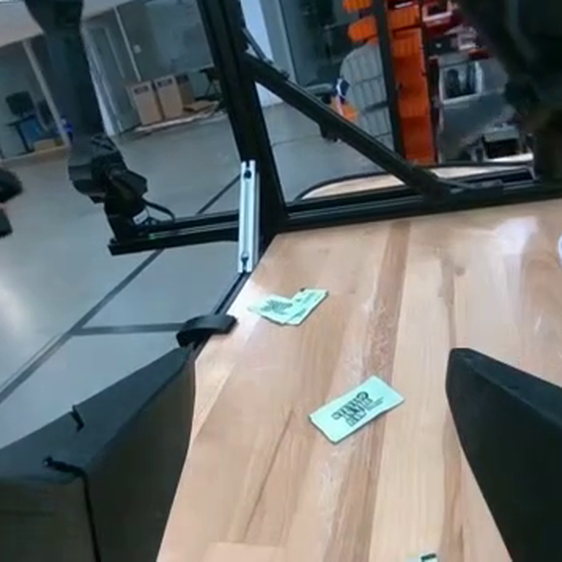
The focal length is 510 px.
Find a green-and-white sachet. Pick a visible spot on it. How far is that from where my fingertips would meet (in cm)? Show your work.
Where the fingertips would meet: pixel (319, 368), depth ≈ 10.9 cm
Green-and-white sachet: pixel (370, 399), depth ≈ 36.7 cm
Forward = object depth - fingertip depth = 36.7 - 10.9 = 25.8 cm
Right of the fingertips ≈ 6.2 cm
Down from the fingertips ≈ 6.6 cm
Total distance = sqrt(forward^2 + right^2 + down^2) = sqrt(25.8^2 + 6.2^2 + 6.6^2) = 27.3 cm
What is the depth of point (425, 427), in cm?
33.0
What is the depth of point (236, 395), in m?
0.41
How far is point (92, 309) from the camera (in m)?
2.56
